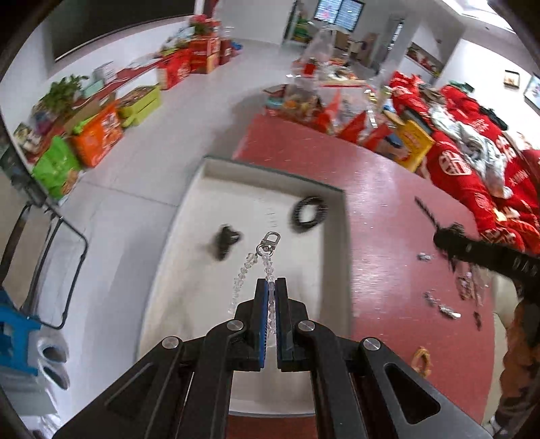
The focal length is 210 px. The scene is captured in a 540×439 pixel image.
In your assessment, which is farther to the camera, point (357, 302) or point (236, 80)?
point (236, 80)

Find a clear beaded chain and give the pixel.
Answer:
(247, 265)

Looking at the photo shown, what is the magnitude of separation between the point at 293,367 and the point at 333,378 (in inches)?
0.74

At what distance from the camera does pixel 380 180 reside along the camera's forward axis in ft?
1.264

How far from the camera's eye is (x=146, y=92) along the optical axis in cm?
107.0

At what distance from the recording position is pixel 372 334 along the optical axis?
0.744 ft

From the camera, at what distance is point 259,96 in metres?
1.560

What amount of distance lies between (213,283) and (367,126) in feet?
2.696

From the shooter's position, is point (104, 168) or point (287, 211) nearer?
point (287, 211)

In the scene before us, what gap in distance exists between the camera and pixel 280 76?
6.395ft

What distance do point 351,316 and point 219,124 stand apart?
1.389 m

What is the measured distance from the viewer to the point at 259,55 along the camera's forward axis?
2.418 meters

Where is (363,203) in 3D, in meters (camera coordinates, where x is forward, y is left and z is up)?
(0.338, -0.161, 0.048)

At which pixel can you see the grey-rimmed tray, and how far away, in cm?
[338, 209], 29.0 cm

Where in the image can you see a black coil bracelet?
(309, 213)

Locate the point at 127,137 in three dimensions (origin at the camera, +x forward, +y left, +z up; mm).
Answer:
(1043, 967, 622)

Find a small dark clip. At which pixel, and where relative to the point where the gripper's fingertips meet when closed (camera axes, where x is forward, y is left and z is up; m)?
(225, 241), offset (0.095, 0.051, 0.023)

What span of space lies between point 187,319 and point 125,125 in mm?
1443

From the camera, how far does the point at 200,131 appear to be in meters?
1.172

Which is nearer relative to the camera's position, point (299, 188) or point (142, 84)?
point (299, 188)

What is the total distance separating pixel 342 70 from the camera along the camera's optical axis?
835 mm
